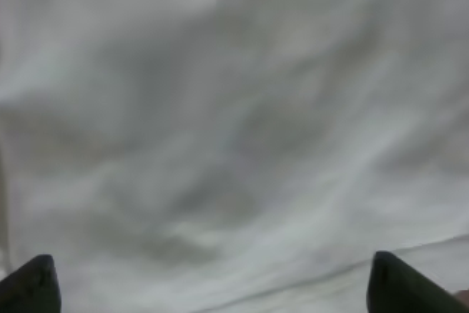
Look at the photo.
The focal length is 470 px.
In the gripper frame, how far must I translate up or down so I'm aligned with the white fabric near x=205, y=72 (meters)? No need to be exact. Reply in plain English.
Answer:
The gripper's vertical error to the white fabric near x=205, y=72, expressed in its own frame, is 0.02 meters up.
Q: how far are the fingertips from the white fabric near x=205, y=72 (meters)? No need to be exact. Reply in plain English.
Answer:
From the fingertips, the distance to the white fabric near x=205, y=72 comes to 0.06 meters.
